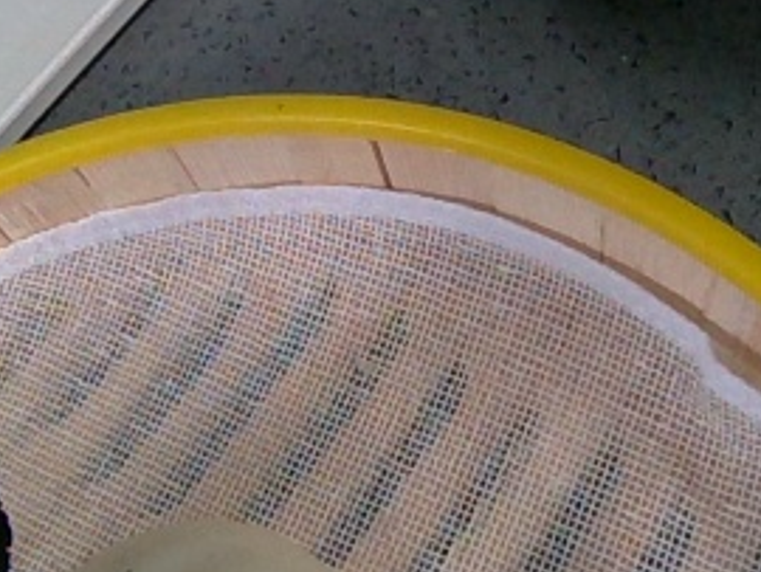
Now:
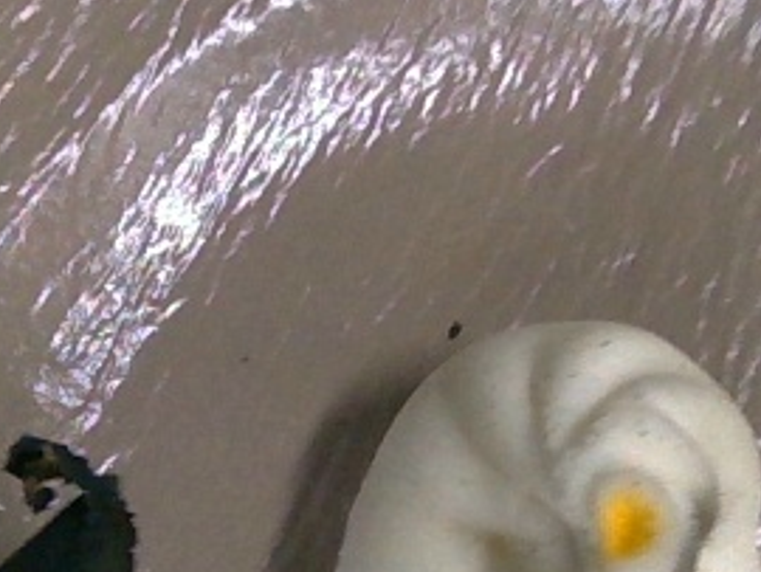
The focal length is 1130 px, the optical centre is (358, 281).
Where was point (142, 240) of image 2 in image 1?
out of view
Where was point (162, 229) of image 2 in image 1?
out of view
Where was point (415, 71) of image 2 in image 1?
out of view
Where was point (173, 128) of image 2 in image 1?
out of view
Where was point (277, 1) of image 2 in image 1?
out of view
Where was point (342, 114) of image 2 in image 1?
out of view
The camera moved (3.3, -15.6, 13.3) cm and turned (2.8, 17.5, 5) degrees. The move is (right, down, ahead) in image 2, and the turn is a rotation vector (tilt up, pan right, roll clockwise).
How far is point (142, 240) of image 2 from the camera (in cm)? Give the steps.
Match in image 1: out of view, so can't triangulate
Depth ≈ 14.9 cm
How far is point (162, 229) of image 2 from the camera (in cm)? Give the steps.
Match in image 1: out of view, so can't triangulate
Depth ≈ 15.0 cm
